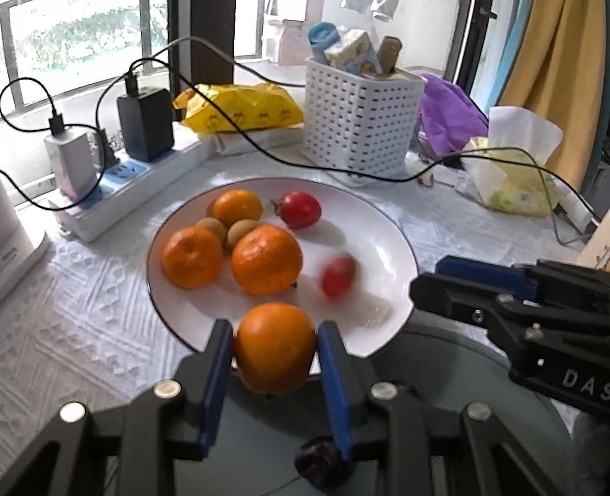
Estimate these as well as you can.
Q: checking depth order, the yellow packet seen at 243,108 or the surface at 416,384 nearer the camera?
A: the surface at 416,384
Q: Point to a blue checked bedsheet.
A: not found
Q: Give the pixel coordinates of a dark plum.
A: 322,462
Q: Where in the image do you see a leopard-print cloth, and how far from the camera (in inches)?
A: not in this picture
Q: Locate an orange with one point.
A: 275,346
